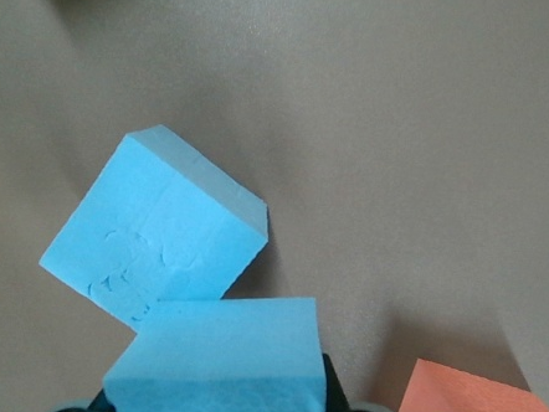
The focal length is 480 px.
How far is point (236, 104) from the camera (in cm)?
22.5
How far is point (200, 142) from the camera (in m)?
0.228
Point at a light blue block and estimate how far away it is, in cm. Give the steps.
Pixel: (164, 228)
Edge pixels: (90, 187), (229, 286)
Apparent span = √((229 − 90)² + (286 − 187)²) = 171 px
Physical span ≈ 6.0 cm
Distance from the camera = focal length × physical span ÷ apparent span = 480 × 6.0 ÷ 171 = 16.8 cm
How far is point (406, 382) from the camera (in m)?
0.239
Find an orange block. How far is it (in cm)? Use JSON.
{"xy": [444, 394], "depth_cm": 20.5}
